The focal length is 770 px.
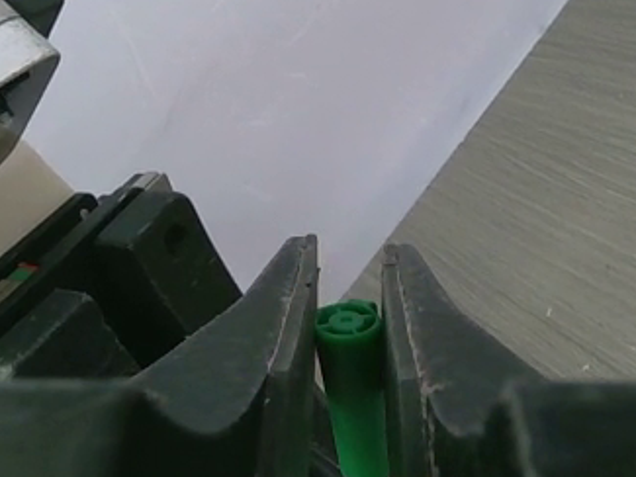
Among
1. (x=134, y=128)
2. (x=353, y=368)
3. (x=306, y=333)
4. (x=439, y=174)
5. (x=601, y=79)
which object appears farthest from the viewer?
(x=439, y=174)

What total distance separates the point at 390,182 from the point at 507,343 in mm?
272

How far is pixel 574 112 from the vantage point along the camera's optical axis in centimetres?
62.8

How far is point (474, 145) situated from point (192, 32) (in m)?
0.275

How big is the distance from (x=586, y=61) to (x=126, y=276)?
0.581 m

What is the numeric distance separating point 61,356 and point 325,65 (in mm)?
604

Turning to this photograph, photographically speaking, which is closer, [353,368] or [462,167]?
[353,368]

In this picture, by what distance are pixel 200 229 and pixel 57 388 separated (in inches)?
5.61

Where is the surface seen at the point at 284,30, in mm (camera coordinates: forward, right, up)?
(694, -30, 191)

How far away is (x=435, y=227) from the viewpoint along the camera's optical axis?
2.254 ft

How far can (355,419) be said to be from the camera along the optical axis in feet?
0.445

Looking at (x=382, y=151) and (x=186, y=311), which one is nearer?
(x=186, y=311)

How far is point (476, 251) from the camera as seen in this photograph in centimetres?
63.3

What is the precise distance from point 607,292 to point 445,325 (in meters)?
0.452

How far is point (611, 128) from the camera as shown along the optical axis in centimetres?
58.9

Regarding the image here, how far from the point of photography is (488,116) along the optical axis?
714mm

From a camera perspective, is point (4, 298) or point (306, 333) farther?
point (4, 298)

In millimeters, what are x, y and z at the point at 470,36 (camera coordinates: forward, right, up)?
(766, 156, 207)

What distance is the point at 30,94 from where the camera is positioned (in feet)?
0.464

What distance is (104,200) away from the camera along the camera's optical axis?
0.186 metres

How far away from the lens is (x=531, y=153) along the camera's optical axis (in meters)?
0.642

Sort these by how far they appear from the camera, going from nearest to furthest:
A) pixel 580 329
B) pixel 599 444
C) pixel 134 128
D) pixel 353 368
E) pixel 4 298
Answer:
pixel 599 444 < pixel 353 368 < pixel 4 298 < pixel 580 329 < pixel 134 128

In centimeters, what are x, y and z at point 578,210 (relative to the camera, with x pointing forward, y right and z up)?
(57.1, 19.7, 2.1)
